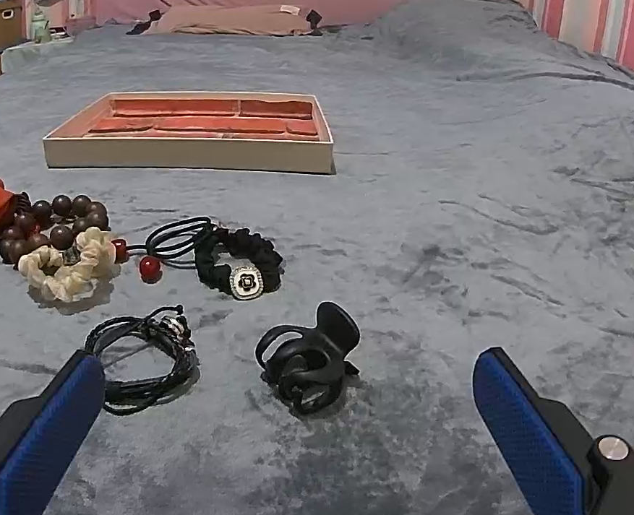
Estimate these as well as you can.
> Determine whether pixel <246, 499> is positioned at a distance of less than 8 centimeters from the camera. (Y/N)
N
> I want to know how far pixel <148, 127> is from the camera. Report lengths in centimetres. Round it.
approx. 58 centimeters
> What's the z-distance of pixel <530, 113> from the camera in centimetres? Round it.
approx. 67 centimeters
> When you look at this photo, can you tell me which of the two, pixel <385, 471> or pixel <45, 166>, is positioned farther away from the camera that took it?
pixel <45, 166>
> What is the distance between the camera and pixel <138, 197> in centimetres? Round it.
approx. 39 centimeters
